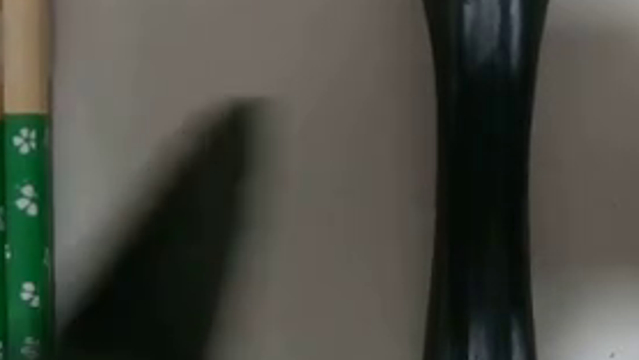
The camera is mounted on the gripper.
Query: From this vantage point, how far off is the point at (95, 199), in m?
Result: 0.168m.
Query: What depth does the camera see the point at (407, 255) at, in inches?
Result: 6.3in.
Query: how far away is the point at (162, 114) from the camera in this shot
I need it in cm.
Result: 16.1cm.
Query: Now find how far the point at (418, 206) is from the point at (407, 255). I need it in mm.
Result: 11mm.
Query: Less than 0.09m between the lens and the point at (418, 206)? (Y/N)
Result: N.
